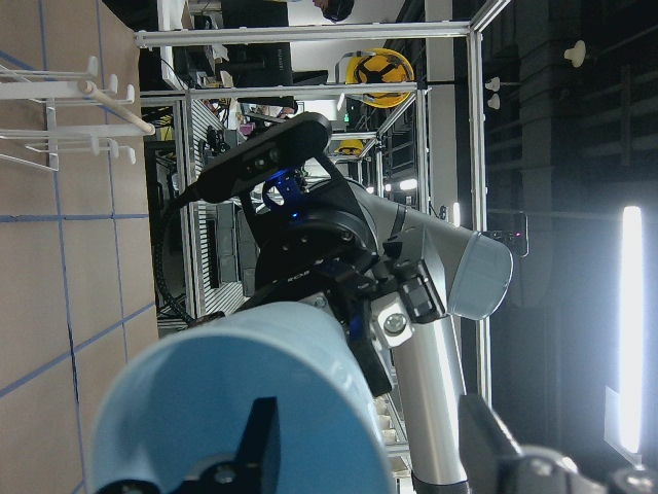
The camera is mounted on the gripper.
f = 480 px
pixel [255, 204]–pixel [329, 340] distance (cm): 17
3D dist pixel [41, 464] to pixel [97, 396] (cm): 21
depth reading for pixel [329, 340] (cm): 16
